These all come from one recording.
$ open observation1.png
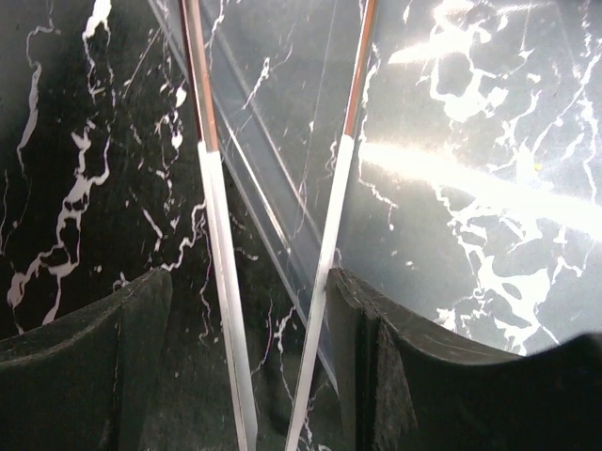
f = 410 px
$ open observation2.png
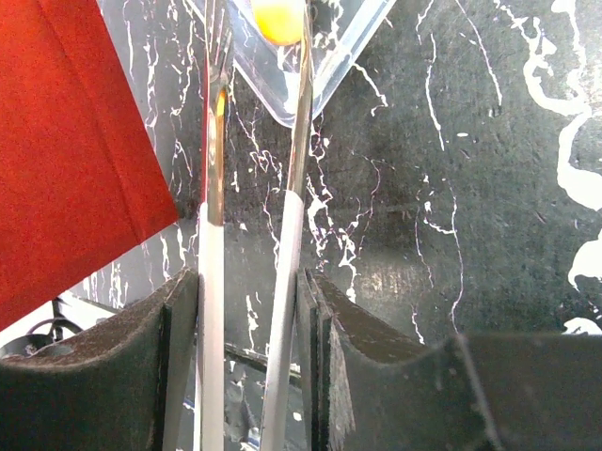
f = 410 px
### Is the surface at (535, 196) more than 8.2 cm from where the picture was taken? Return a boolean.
true

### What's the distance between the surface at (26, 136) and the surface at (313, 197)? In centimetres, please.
18.3 cm

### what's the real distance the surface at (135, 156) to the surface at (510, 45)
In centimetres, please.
25.9 cm

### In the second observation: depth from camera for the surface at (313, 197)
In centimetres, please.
25.4 cm

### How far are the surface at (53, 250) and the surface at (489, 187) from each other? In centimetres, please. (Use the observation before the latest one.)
22.3 cm

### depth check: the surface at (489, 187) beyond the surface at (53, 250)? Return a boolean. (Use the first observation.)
false

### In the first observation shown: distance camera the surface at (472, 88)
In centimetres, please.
17.9 cm

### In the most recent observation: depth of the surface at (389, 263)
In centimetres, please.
22.1 cm

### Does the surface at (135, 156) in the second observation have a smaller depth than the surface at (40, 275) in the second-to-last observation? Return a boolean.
false

